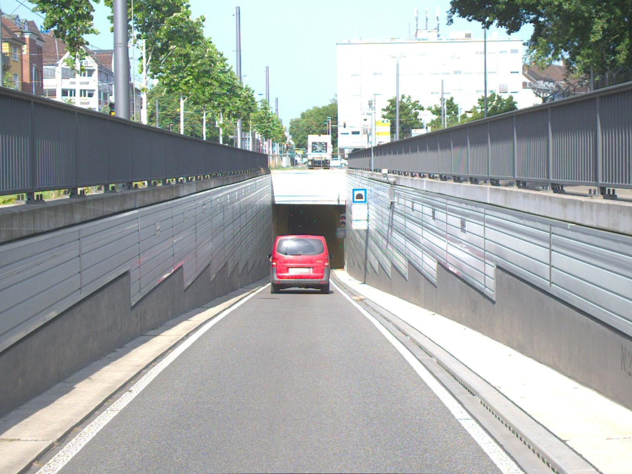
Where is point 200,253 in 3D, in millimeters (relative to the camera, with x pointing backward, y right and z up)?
(-26912, -2307, -333)

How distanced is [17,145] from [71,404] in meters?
2.26

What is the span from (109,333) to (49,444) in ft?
19.9

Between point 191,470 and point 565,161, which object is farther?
point 565,161

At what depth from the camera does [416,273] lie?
1349 inches

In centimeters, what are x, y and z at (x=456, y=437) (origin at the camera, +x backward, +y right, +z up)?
(-987, 102, -146)

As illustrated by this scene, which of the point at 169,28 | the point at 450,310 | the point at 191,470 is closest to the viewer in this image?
the point at 191,470

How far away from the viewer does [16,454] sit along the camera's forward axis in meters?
8.82

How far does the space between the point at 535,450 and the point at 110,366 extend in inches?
250

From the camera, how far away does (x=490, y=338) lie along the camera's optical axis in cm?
1944

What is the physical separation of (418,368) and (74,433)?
623 cm

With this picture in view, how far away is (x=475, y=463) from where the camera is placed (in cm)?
880

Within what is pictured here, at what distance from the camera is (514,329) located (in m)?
17.2

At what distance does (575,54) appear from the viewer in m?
40.6

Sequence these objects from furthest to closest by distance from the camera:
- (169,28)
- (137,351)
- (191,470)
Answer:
1. (169,28)
2. (137,351)
3. (191,470)

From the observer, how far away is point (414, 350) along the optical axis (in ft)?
58.3

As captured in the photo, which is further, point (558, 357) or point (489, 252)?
point (489, 252)

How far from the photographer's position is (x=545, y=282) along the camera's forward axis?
15.1m

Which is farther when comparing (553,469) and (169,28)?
(169,28)

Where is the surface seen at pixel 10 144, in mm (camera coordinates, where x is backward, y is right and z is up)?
(-11358, -2566, 774)

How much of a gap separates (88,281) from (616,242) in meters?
5.47

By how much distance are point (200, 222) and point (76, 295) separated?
46.0 ft

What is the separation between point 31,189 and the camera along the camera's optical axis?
12183 mm
